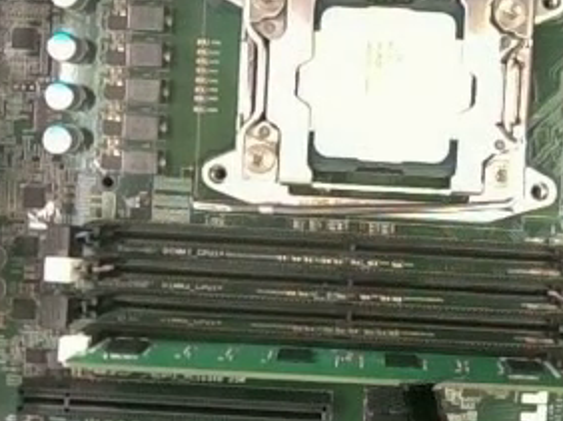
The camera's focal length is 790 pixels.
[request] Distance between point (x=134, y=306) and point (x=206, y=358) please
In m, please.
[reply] about 0.032 m
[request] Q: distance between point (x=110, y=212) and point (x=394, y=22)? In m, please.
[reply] about 0.100 m
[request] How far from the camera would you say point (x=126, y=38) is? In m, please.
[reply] about 0.233 m
